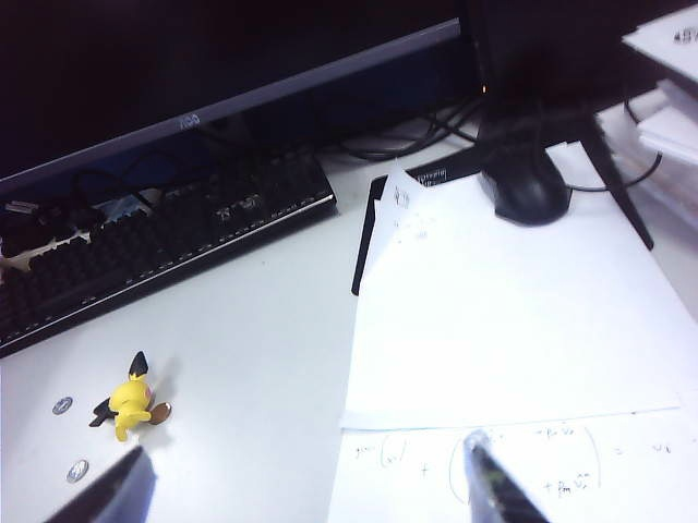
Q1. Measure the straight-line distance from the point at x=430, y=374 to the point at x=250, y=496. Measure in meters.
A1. That's roughly 0.148 meters.

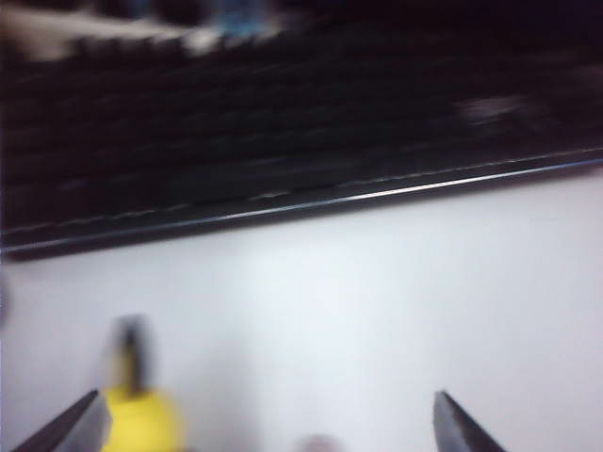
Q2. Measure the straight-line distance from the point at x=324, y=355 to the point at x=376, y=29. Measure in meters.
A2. That's roughly 0.245 meters.

